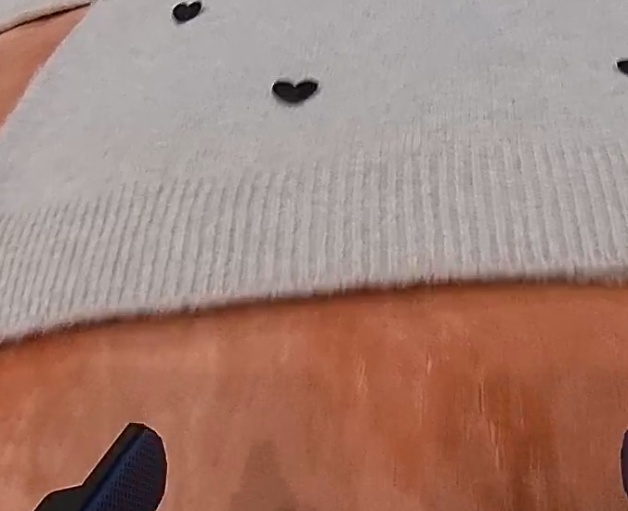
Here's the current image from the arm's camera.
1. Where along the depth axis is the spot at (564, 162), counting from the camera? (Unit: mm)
178 millimetres.
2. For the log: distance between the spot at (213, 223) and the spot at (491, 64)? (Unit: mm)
127 millimetres.
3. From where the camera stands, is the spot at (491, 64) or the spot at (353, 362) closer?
The spot at (353, 362).
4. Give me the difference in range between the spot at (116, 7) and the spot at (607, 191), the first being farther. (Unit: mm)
164 millimetres.
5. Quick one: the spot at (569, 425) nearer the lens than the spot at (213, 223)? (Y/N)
Y.
